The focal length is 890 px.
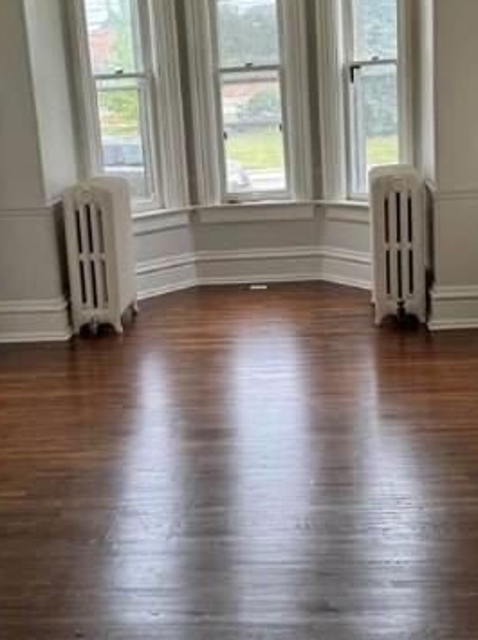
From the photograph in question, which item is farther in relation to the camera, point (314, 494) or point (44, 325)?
point (44, 325)

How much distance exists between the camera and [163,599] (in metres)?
2.64

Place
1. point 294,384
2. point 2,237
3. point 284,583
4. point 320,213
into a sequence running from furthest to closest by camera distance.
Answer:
point 320,213 > point 2,237 > point 294,384 > point 284,583

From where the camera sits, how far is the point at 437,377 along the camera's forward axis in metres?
4.34

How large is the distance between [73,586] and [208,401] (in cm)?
160

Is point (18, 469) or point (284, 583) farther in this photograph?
point (18, 469)

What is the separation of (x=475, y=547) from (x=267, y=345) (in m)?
2.37

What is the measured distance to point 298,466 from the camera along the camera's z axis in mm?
3462

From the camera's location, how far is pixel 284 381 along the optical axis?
4.42 meters

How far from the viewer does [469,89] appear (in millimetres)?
4806

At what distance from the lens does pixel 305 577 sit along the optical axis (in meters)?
2.69

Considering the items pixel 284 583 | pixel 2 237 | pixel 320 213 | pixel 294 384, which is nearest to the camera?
pixel 284 583

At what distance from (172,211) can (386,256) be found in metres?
1.78

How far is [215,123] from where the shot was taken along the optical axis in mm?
6227

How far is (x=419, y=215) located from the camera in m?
5.06

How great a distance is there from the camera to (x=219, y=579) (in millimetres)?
2718

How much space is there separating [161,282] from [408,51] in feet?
7.61

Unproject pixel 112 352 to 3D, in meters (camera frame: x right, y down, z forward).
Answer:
(-0.72, 0.18, 5.10)

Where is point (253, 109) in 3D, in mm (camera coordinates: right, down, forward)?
(104, -1493, 6215)

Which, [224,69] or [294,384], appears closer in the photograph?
[294,384]

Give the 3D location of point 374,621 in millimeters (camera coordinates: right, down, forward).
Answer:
(372, 822, 2463)

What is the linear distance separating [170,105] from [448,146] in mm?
2094

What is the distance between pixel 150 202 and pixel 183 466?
10.1 ft
